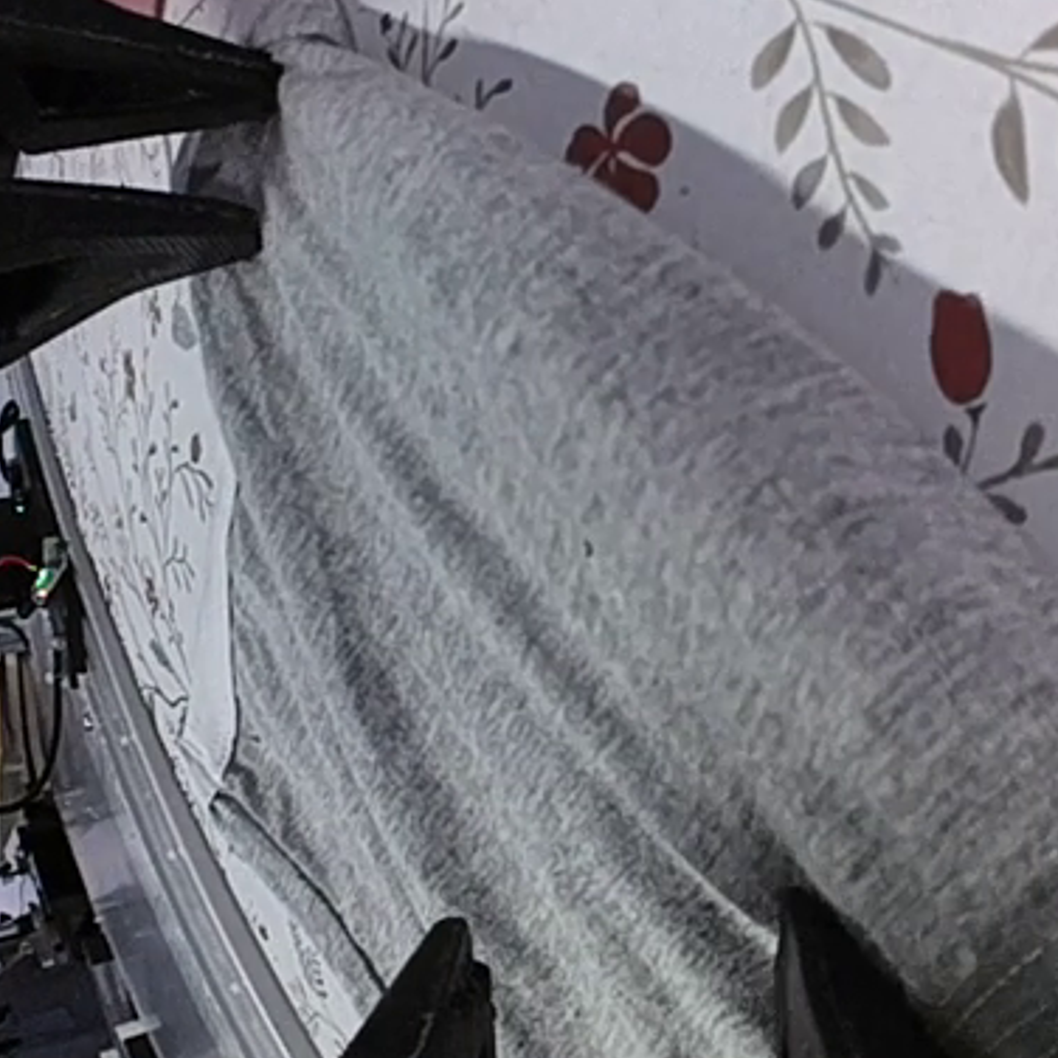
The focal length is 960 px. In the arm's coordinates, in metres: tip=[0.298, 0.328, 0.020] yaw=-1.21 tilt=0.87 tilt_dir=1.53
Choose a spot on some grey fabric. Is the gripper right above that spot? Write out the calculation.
Grey fabric: pixel (631, 637)
Going straight down, the gripper lands at: (696, 919)
Error right in the picture: about -0.007 m
Error up in the picture: about 0.033 m
Picture right, in the arm's axes = (cos(yaw), sin(yaw)) = (cos(-1.21), sin(-1.21)) = (0.353, -0.936)
Picture up, in the arm's axes = (-sin(yaw), cos(yaw)) = (0.936, 0.353)
Move = error right * picture right + error up * picture up = -0.007 * (0.353, -0.936) + 0.033 * (0.936, 0.353) = (0.028, 0.018) m
New position = tip + move = (0.298, 0.328) + (0.028, 0.018) = (0.326, 0.346) m
Distance to move = sqrt(0.028^2 + 0.018^2) = 0.033 m
Lined up (within 0.02 m)? 0.033 >= 0.02, so no
